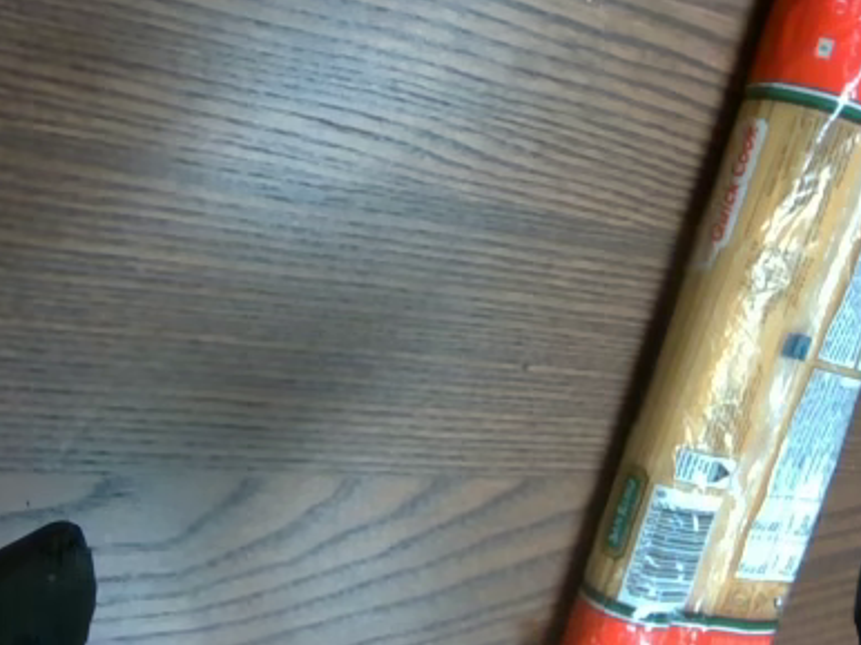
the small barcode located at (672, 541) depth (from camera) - 246 millimetres.
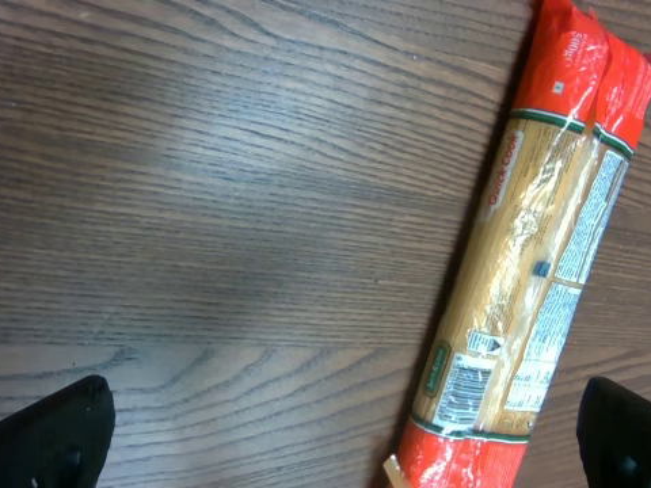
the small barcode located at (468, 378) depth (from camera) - 244 millimetres.
